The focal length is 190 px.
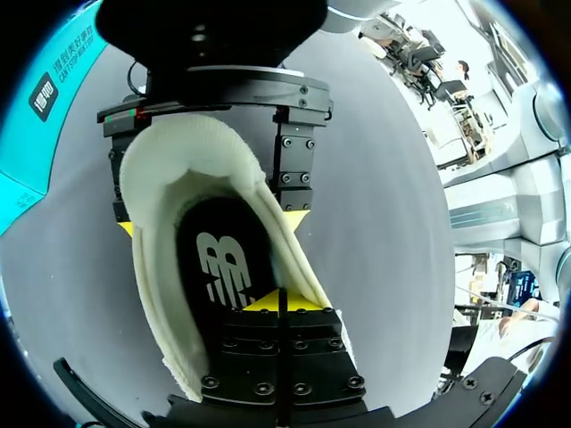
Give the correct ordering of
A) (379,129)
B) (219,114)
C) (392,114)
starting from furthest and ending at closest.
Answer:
(392,114)
(379,129)
(219,114)

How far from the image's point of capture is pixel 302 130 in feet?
0.319

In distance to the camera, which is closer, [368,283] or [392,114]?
[368,283]

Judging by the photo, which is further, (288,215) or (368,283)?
(368,283)

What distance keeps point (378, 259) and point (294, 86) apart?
0.199m

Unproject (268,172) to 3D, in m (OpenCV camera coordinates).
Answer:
(-0.015, -0.042, 0.169)

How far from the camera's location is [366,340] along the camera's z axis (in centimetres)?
18.0

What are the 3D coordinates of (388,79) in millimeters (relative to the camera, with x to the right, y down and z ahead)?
(253, -336, 310)

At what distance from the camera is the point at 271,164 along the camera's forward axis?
0.172m

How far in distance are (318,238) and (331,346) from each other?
0.407 ft

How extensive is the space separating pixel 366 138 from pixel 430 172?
0.622ft

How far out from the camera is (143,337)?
0.350 ft

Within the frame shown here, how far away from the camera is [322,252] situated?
176mm

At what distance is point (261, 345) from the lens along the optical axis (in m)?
0.059

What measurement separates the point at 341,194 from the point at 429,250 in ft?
0.679

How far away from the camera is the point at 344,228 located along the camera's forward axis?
188 millimetres

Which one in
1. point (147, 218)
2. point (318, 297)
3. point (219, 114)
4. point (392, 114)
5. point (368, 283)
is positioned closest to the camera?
point (147, 218)

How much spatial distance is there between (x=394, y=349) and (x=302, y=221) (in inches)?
9.66

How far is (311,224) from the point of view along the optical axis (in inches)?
6.93

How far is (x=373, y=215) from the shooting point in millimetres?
205

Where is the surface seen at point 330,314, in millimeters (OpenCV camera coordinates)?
(22, 44, 78)

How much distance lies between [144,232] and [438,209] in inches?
16.37

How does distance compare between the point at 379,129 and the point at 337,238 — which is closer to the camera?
the point at 337,238
